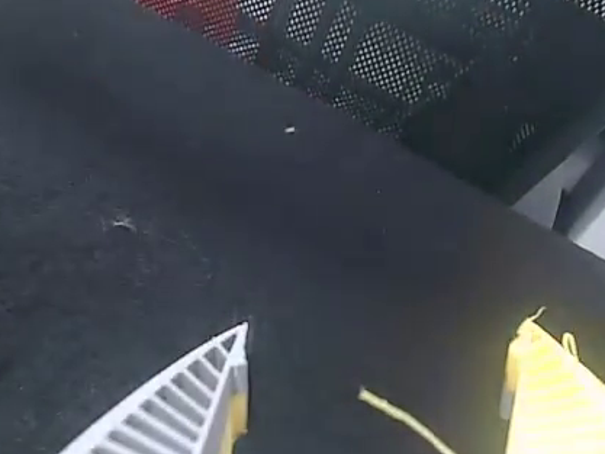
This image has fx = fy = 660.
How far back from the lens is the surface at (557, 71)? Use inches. 16.8 inches
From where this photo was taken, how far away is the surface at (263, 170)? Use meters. 0.366 meters
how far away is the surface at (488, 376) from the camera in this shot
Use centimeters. 31.1 centimeters
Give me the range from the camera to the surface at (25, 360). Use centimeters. 23.3 centimeters
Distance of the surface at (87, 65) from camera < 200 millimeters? No
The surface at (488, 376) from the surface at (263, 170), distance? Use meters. 0.160 meters
